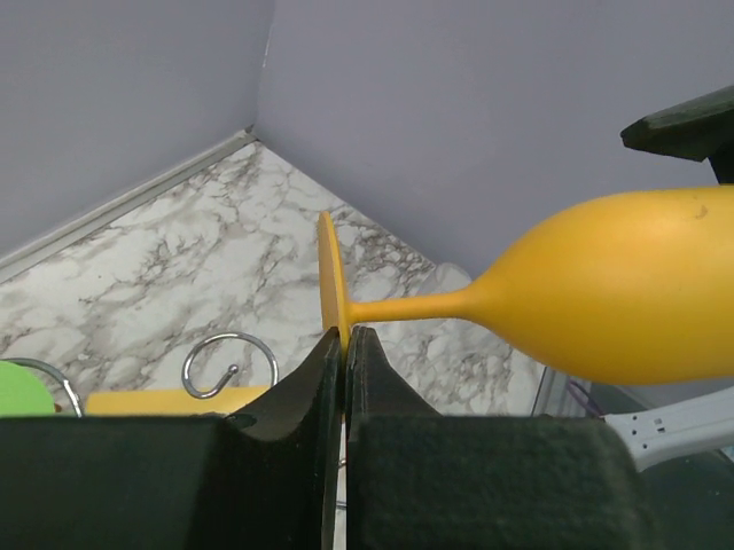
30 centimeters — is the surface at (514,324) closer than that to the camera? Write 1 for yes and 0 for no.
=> 1
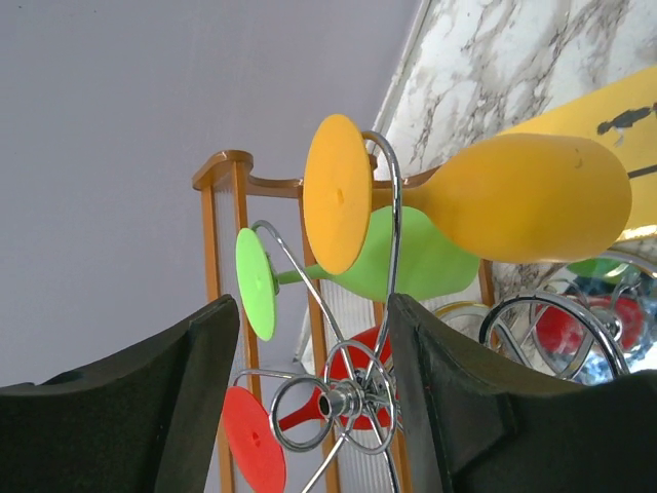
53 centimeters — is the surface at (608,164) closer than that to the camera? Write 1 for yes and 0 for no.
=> 1
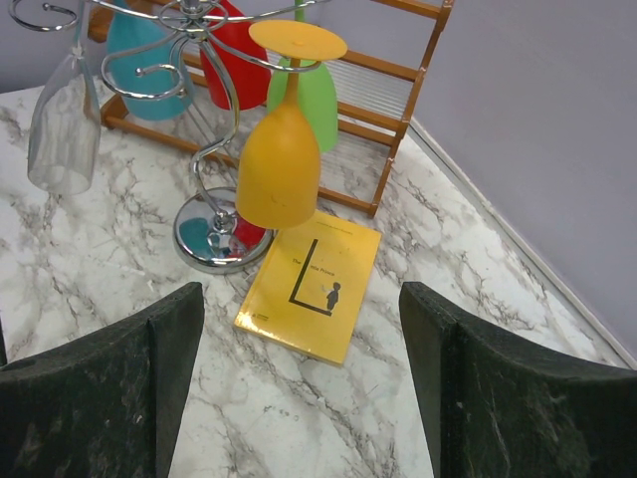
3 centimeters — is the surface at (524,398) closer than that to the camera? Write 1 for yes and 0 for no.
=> 0
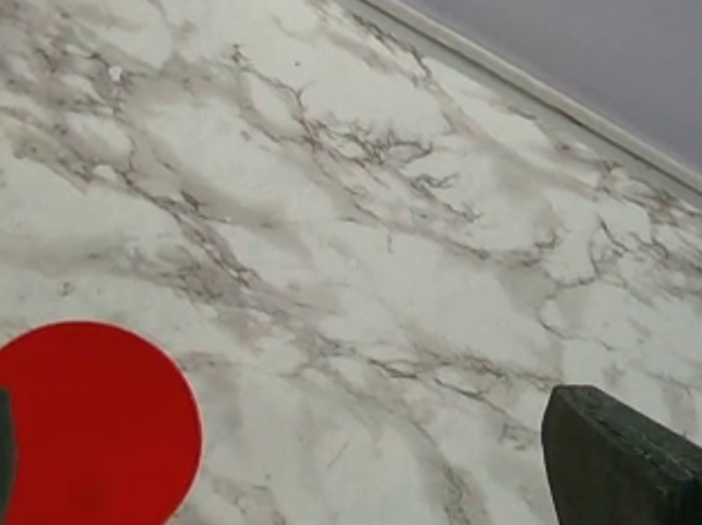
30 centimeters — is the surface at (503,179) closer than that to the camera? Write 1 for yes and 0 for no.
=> 0
